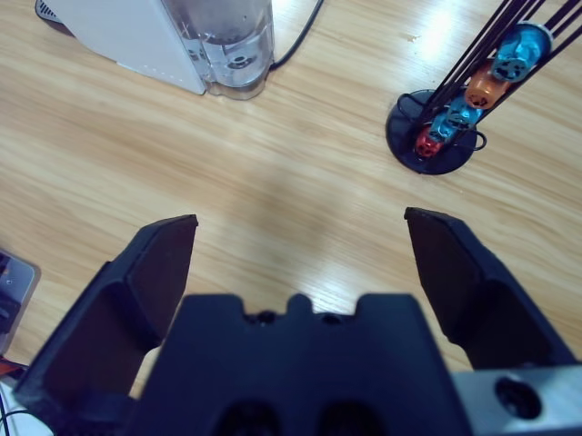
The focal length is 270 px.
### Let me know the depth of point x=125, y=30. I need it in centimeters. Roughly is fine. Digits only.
27

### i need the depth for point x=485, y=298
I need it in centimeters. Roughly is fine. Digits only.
7

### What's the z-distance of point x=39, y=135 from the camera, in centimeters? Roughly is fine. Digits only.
33

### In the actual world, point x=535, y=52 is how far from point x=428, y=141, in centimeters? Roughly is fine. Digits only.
13

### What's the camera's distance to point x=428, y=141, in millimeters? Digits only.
292

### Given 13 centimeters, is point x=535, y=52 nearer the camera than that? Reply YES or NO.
NO

